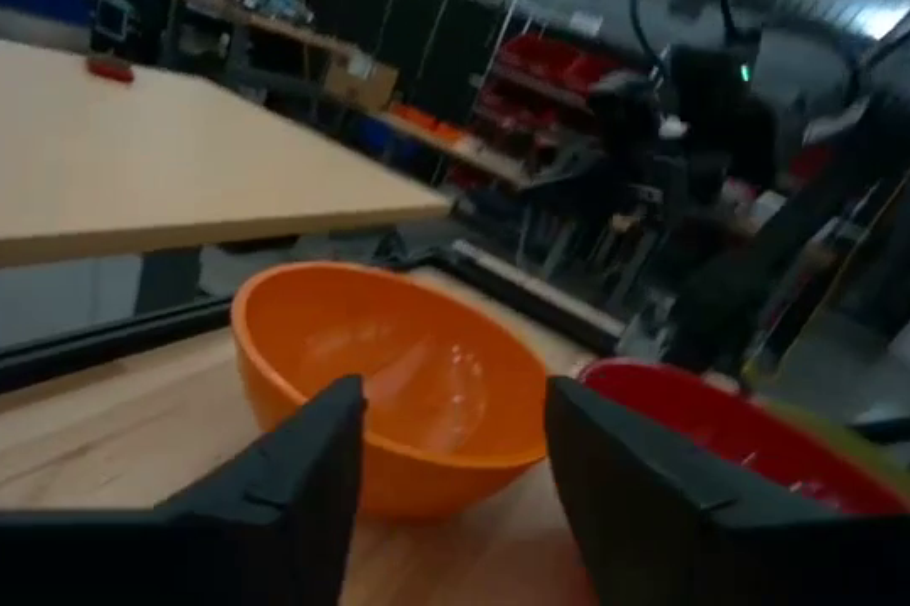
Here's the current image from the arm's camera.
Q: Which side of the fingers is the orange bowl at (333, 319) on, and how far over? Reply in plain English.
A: Approximately 7.2 cm left.
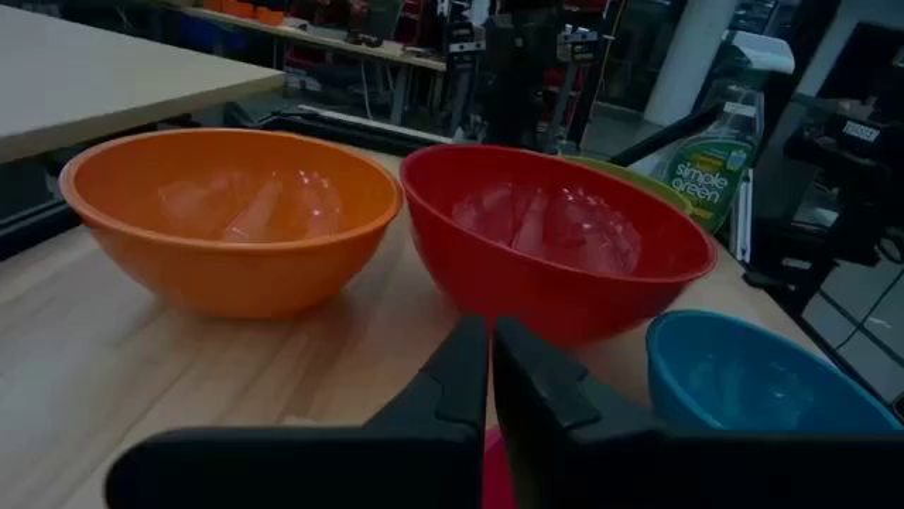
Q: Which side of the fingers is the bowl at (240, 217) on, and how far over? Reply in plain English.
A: Approximately 19.2 cm left.
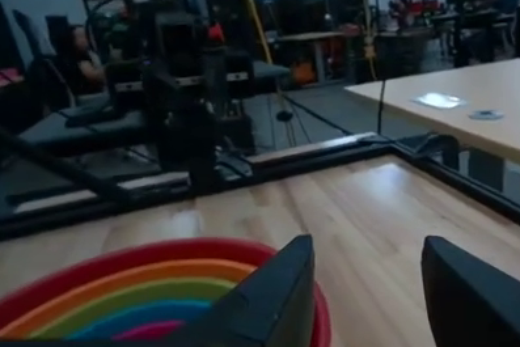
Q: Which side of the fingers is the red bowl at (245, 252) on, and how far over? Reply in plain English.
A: Approximately 7.3 cm left.
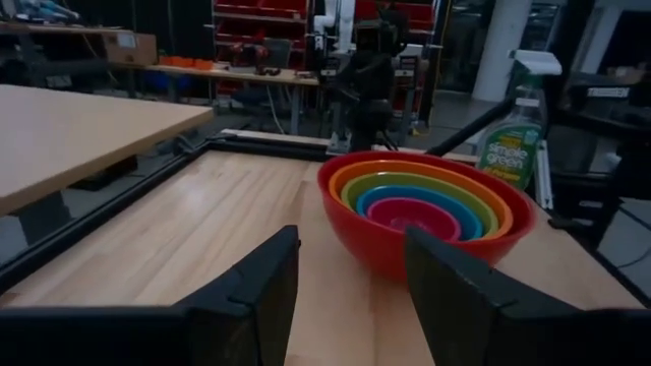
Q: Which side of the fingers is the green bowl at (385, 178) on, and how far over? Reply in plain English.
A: Approximately 7.3 cm right.
